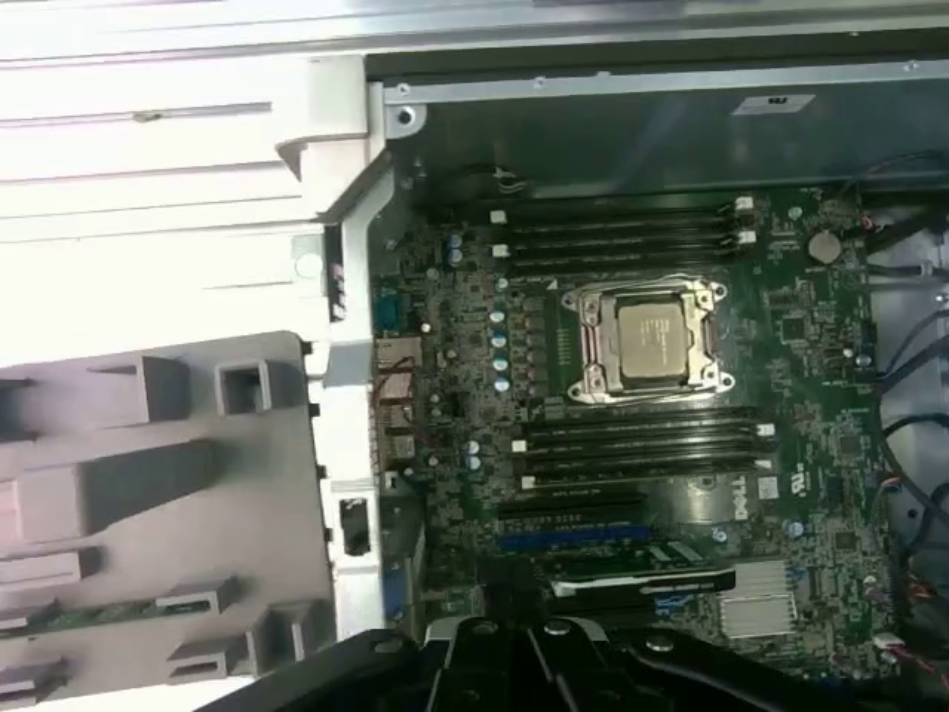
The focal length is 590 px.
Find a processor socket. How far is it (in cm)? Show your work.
Location: (644, 330)
Edge pixels: (642, 282), (652, 400)
Apparent size = √((652 − 642)² + (400 − 282)²) = 118 px
Actual size ≈ 7.2 cm
Depth = focal length × actual size / apparent size = 590 × 7.2 / 118 = 36.0 cm
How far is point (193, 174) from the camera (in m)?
0.376
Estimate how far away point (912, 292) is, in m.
0.365
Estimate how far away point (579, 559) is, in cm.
31.8
